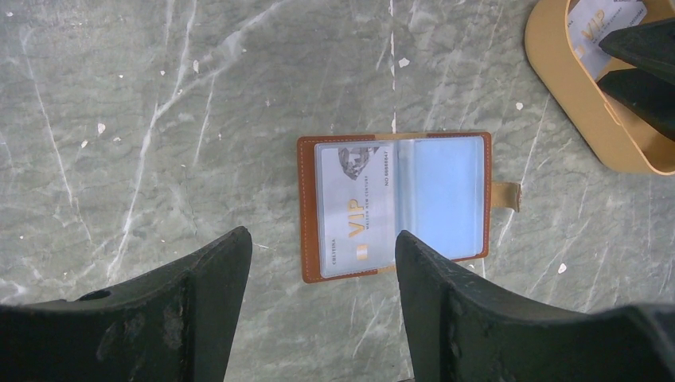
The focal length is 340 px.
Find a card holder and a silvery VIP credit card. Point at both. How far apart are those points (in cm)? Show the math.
Card holder: pixel (388, 183), depth ≈ 25.0 cm
Silvery VIP credit card: pixel (355, 163), depth ≈ 24.1 cm
Gap across the image ≈ 2.8 cm
Depth gap = 25.0 − 24.1 = 0.9 cm
Total distance = √(gap across the image² + depth gap²) = √(2.8² + 0.9²) = 2.9 cm
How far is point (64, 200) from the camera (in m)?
0.20
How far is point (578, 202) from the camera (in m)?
0.32
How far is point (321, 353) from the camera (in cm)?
26.1
